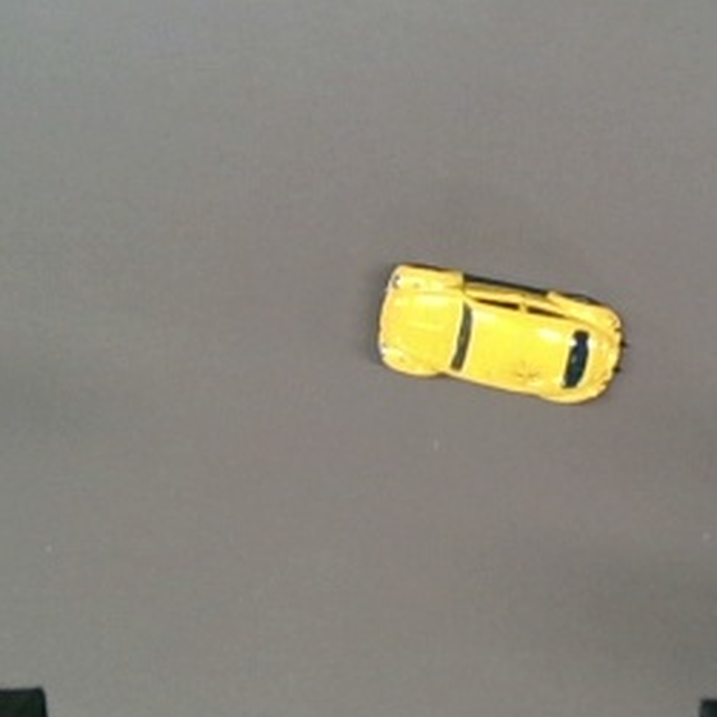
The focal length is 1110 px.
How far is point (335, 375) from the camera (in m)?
0.513
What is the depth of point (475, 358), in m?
0.470
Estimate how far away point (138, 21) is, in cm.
48.8
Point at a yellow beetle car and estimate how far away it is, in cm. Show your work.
Location: (501, 335)
Opposite edges: (381, 313), (617, 357)
Span in the image = √((617 - 381)² + (357 - 313)²) = 240 px
Actual span ≈ 10.4 cm
Distance = focal length × actual span / span in the image = 1110 × 10.4 / 240 = 48.1 cm
